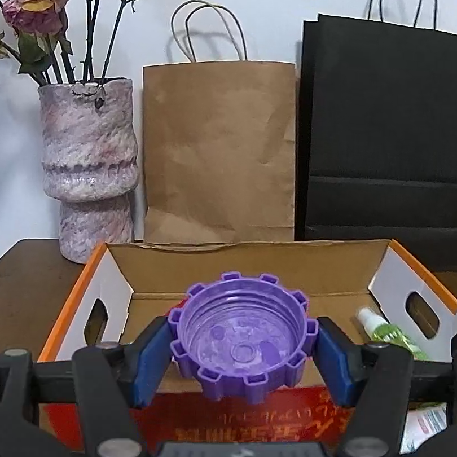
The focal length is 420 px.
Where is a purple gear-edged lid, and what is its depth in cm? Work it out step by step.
Position in the image: (245, 334)
Edge pixels: (178, 364), (306, 310)
Span in pixels = √((306 − 178)² + (364 − 310)²) = 139 px
Physical span ≈ 4.8 cm
Depth = focal length × physical span / span in pixels = 420 × 4.8 / 139 = 14.5 cm
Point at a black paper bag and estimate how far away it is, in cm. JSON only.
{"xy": [395, 102], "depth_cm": 48.2}
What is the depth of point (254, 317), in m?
0.16
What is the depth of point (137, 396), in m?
0.10
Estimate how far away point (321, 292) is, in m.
0.48
